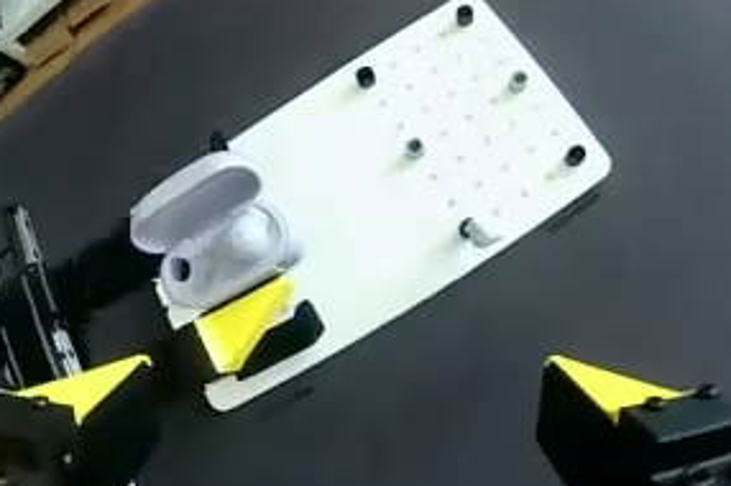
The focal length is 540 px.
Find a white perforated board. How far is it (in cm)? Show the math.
Position in the image: (377, 216)
Opposite edges: (297, 97), (422, 299)
Span in the image = sqrt((422 - 297)**2 + (299 - 97)**2) = 238 px
Real span ~ 15.8 cm
Depth = focal length * real span / span in the image = 540 * 15.8 / 238 = 35.8 cm
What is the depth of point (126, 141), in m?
0.396
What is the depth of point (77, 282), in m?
0.186
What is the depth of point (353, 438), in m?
0.306
